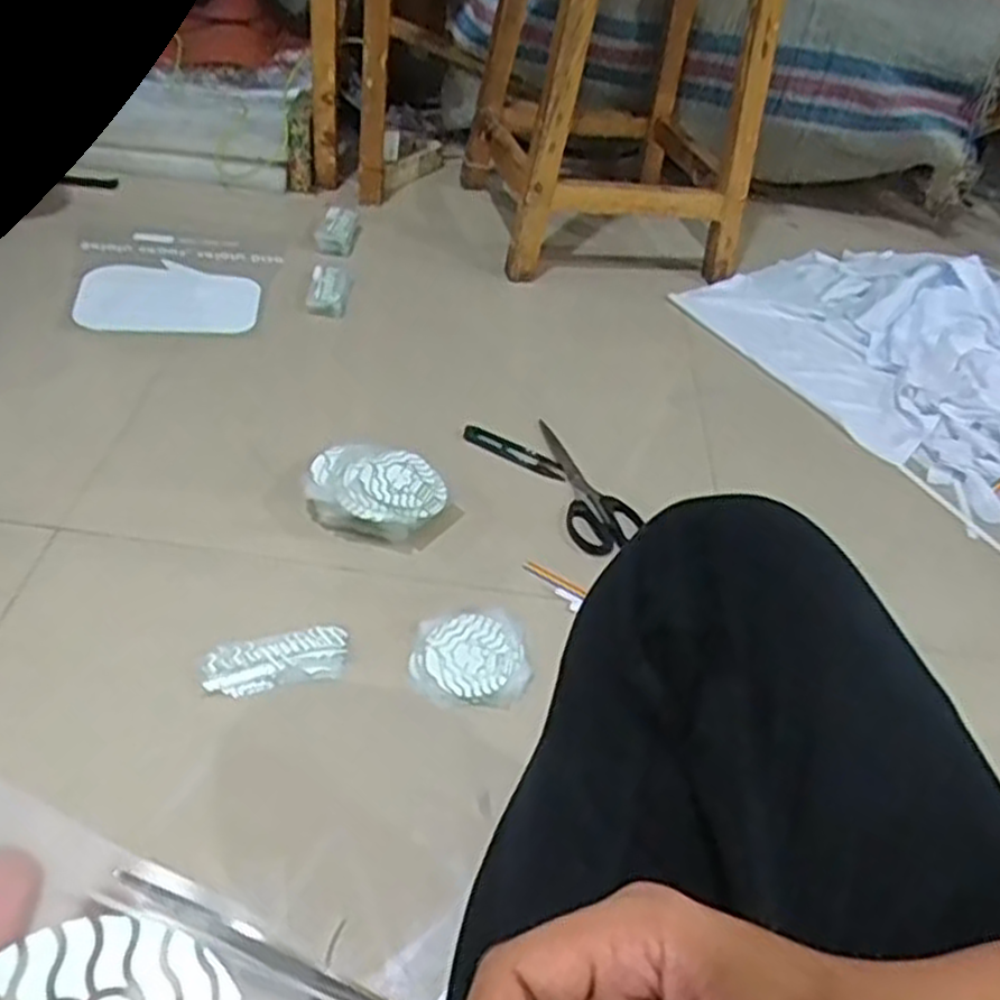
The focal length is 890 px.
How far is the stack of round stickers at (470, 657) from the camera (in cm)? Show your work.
Opposite edges: (408, 665), (531, 665)
True span ≈ 10.0 cm
Span in pixels = 531 − 408 = 123 px
Distance = focal length × true span / span in pixels = 890 × 10.0 / 123 = 72.4 cm
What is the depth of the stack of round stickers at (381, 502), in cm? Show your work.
Opposite edges: (305, 473), (459, 513)
True span ≈ 14.7 cm
Span in pixels = √((459 − 305)² + (513 − 473)²) = 159 px
Distance = focal length × true span / span in pixels = 890 × 14.7 / 159 = 82.3 cm
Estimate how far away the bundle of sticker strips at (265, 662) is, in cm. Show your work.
Opposite edges: (200, 677), (349, 649)
True span ≈ 11.9 cm
Span in pixels = √((349 − 200)² + (677 − 649)²) = 152 px
Distance = focal length × true span / span in pixels = 890 × 11.9 / 152 = 69.7 cm
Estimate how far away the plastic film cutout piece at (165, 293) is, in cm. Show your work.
Opposite edges: (75, 294), (260, 299)
True span ≈ 22.0 cm
Span in pixels = √((260 − 75)² + (299 − 294)²) = 185 px
Distance = focal length × true span / span in pixels = 890 × 22.0 / 185 = 105.8 cm
